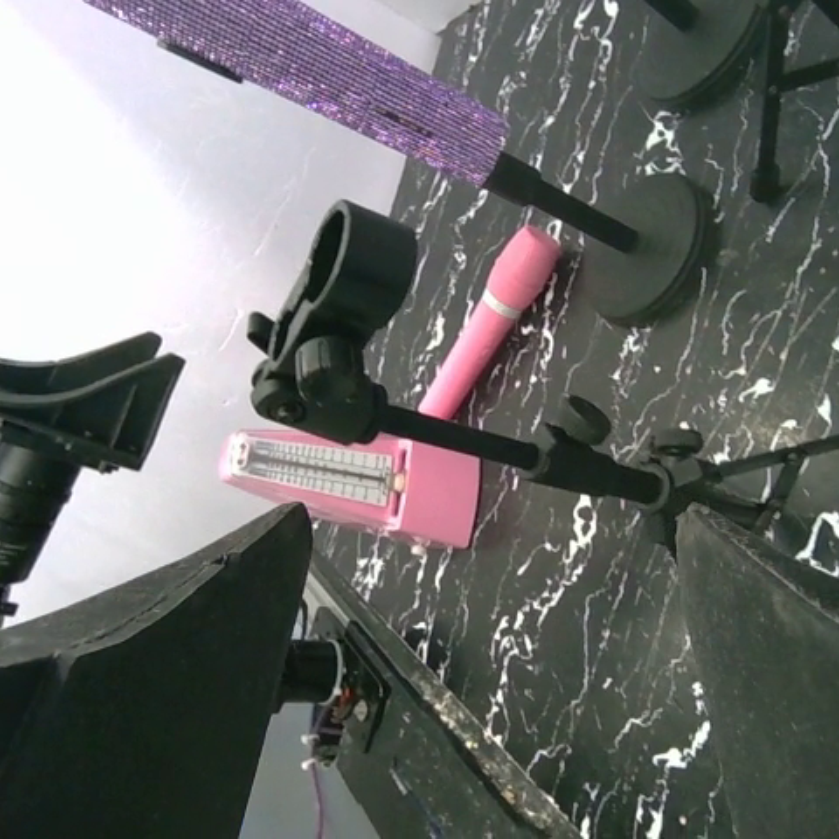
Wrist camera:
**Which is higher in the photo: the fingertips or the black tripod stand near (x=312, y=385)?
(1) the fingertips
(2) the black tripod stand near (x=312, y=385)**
2

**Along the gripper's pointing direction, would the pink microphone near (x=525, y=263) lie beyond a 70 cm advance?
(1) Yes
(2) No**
2

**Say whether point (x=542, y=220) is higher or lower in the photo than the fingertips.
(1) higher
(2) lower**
1

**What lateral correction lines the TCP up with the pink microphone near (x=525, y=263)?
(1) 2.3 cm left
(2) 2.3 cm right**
2

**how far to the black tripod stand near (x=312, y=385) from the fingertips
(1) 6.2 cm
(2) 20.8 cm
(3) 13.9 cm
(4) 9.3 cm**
1

